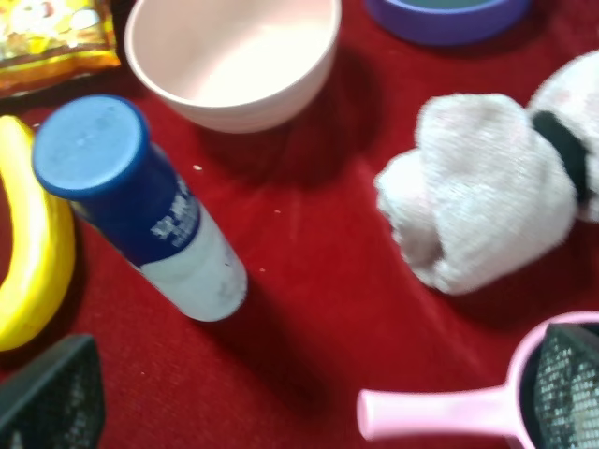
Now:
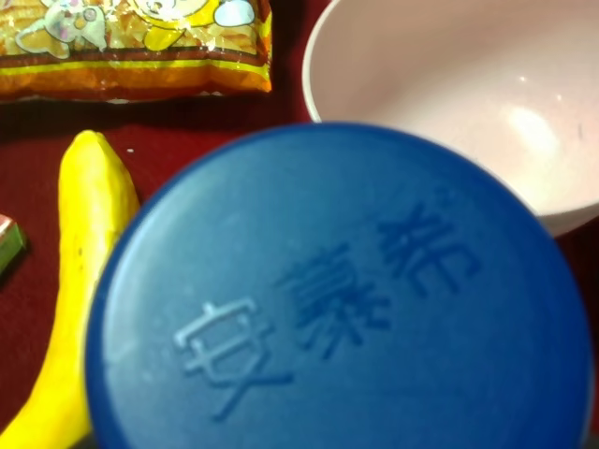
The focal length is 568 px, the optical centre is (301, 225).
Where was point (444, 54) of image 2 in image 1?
[224, 20]
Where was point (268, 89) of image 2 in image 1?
[116, 64]
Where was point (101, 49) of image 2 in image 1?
[0, 60]
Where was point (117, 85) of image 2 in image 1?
[17, 82]
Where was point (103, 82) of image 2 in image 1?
[7, 82]
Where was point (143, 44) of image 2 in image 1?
[27, 51]
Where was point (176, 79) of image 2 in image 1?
[55, 70]
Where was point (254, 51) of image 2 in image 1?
[103, 41]
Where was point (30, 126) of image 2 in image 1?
out of view
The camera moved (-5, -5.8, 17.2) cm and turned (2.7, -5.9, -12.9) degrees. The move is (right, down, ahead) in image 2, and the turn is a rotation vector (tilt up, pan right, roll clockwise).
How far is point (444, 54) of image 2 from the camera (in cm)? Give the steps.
Match in image 1: (224, 20)
Lens distortion: small
Corrected for the turn = (224, 20) rotated by (-2.7, 5.9, 12.9) degrees = (327, 45)
Parallax in x = 327 - 444 = -117 px
Pixels from centre = 327 - 301 = 26 px
Depth = (focal length * move right - pixels from centre * move ahead) / parallax = (568 * (-5) - 26 * 17.2) / (-117) = (-2840 - 447.2) / (-117) = -3287.2 / (-117) = 28.1 cm
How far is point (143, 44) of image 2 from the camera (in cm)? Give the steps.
Match in image 1: (27, 51)
Lens distortion: small
Corrected for the turn = (27, 51) rotated by (-2.7, 5.9, 12.9) degrees = (139, 39)
Parallax in y = 39 - 44 = -5 px, too small to triangulate
Depth by eye ~ 29.6 cm
